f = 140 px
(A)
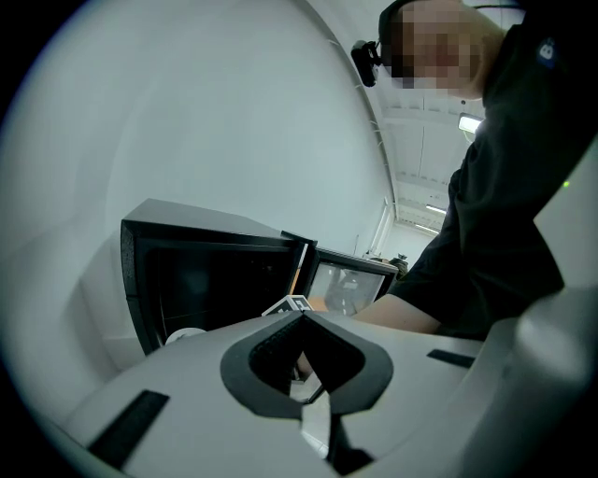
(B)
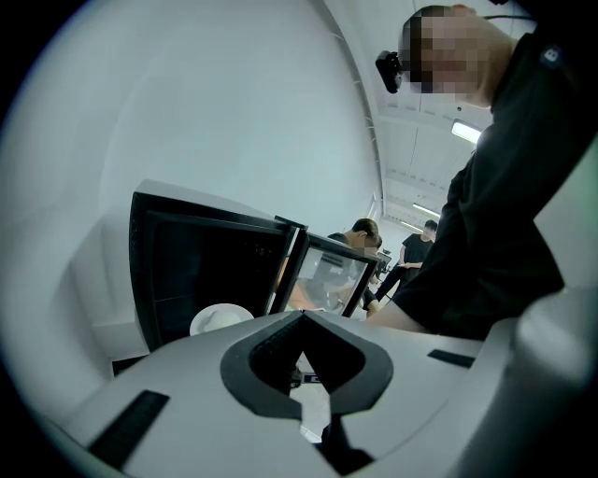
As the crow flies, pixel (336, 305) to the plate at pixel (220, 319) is 0.52 meters.
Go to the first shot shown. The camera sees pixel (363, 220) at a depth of 2.43 meters.
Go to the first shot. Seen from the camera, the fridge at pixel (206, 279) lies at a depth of 0.50 meters.
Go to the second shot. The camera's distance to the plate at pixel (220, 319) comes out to 0.27 meters.
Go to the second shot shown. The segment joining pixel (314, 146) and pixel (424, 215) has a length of 4.75 meters.
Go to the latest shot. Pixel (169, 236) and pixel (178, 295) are 0.26 meters apart.
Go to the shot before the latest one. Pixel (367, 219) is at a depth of 2.62 meters.
